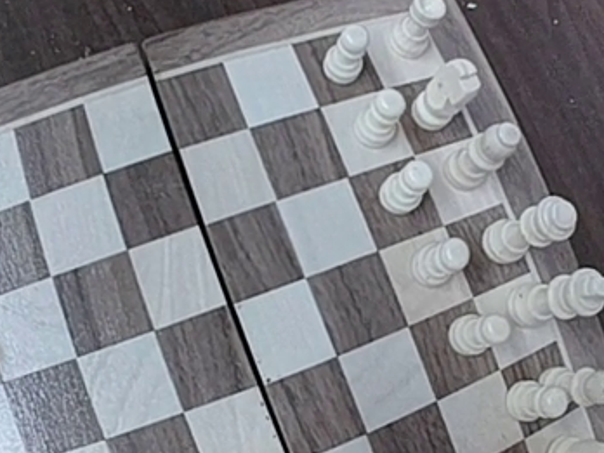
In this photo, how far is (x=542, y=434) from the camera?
0.214 m

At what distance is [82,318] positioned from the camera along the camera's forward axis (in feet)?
0.646

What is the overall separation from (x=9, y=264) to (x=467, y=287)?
174 mm

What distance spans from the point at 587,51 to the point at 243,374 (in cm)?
25.4

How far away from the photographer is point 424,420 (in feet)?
0.682

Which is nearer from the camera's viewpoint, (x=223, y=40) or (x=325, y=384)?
(x=325, y=384)

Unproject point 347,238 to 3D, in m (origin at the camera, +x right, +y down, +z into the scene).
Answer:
(0.017, 0.005, 0.220)

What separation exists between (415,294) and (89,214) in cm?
12.5

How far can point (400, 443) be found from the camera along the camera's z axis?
20.5cm

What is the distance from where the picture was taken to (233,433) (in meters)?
0.196

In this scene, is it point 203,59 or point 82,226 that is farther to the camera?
point 203,59

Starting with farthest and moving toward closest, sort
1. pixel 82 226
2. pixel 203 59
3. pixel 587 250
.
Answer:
pixel 587 250
pixel 203 59
pixel 82 226

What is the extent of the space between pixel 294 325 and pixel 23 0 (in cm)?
19.9

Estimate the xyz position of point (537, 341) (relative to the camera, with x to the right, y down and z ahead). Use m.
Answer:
(0.096, 0.046, 0.223)

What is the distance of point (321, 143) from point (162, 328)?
0.092 m

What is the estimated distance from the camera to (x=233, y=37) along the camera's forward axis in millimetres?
232

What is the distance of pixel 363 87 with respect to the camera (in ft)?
0.775

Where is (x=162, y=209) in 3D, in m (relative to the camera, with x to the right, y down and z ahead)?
(-0.051, -0.006, 0.211)

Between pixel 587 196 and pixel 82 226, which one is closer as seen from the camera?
pixel 82 226

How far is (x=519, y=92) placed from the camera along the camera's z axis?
28.0 cm

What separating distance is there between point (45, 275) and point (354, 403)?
12.1cm

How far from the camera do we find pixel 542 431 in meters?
0.214

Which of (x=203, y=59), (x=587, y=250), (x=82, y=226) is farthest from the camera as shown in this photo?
(x=587, y=250)
